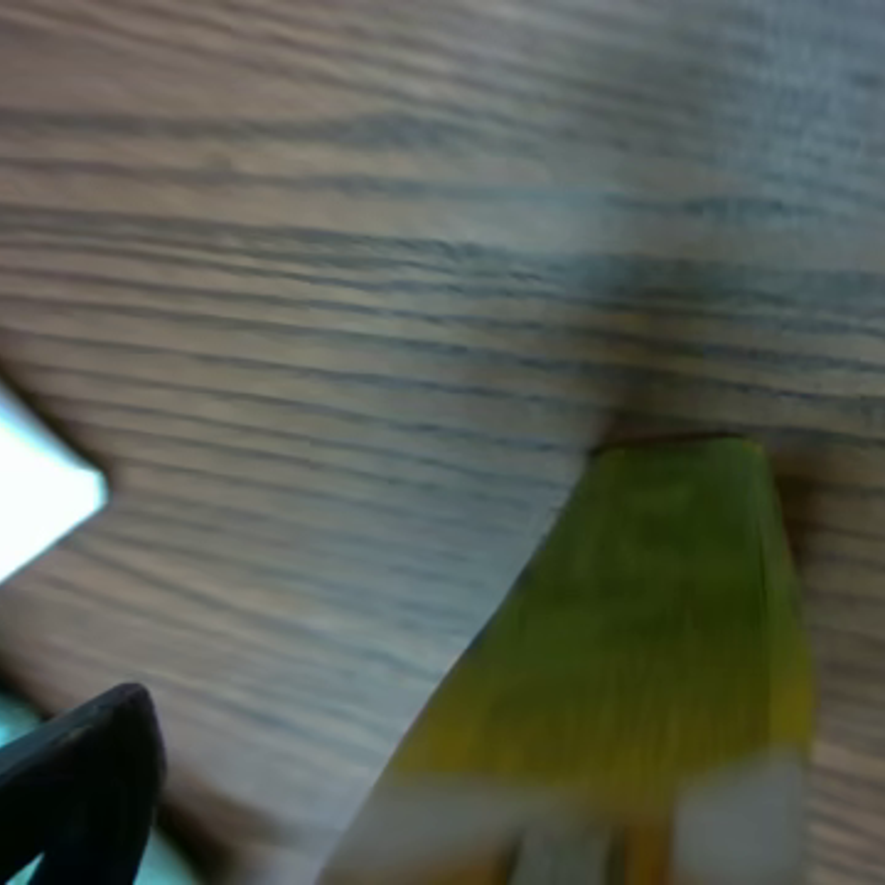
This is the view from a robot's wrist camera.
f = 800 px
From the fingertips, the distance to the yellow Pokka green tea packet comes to 1.6 centimeters.
